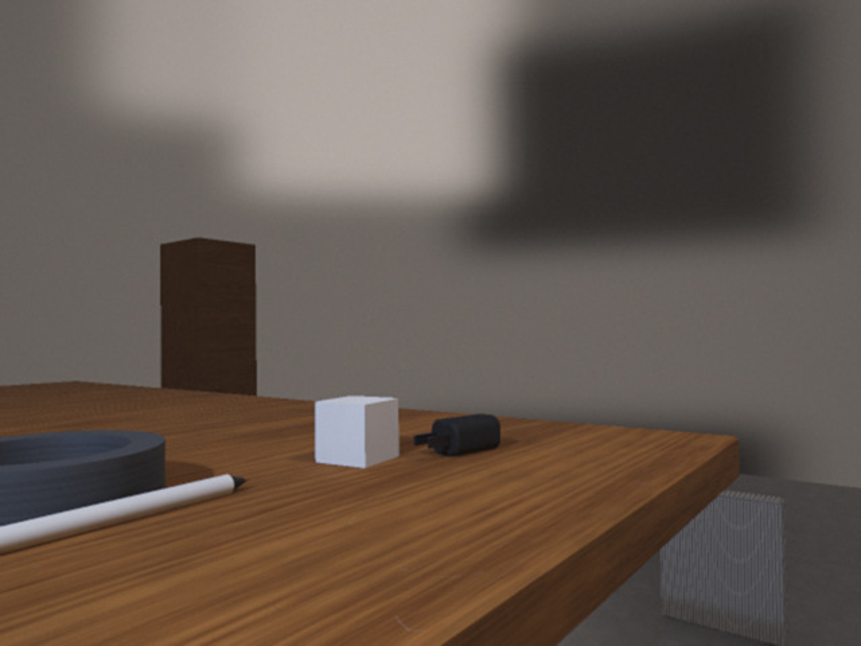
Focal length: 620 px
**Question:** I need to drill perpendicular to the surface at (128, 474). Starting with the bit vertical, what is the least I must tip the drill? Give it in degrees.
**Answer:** 90

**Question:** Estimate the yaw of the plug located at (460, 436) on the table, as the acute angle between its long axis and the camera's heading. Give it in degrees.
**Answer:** 49

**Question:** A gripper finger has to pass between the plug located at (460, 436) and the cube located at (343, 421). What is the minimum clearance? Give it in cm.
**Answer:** 1.1

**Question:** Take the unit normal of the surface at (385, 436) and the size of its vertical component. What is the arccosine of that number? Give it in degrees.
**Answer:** 90

